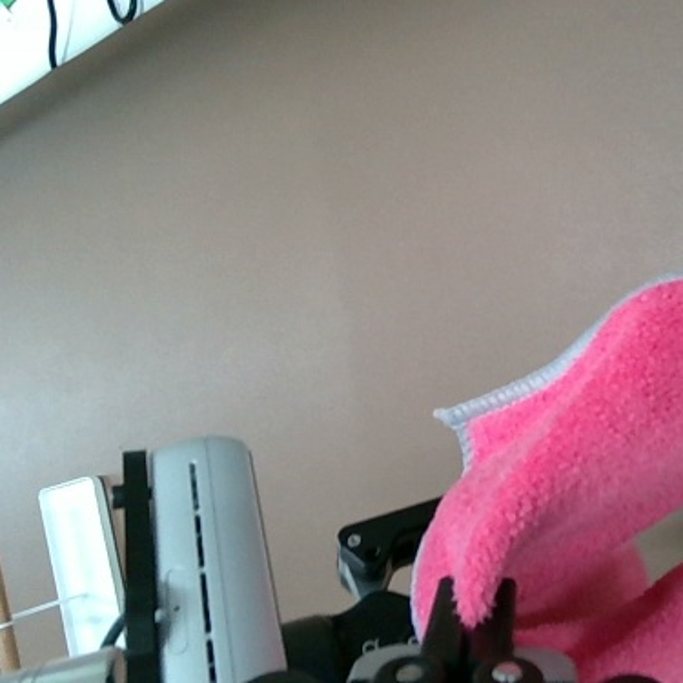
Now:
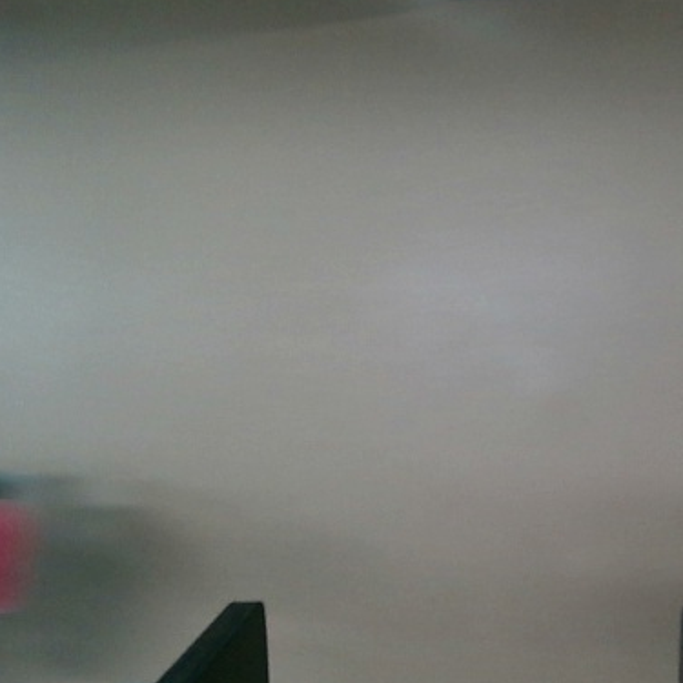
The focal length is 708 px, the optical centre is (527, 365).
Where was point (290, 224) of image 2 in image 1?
[632, 22]
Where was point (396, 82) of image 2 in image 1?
out of view
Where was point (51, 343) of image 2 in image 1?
[403, 237]
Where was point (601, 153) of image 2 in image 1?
out of view
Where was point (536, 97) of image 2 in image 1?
out of view
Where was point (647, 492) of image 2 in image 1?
out of view
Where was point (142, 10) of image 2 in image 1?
out of view
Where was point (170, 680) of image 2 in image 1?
on the gripper
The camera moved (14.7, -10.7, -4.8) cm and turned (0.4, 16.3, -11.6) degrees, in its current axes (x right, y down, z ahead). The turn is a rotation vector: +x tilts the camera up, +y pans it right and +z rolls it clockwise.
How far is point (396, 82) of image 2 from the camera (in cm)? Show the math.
In image 1: out of view, so can't triangulate
Estimated depth ≈ 47.5 cm
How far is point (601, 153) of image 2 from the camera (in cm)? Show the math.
In image 1: out of view, so can't triangulate
Estimated depth ≈ 44.4 cm
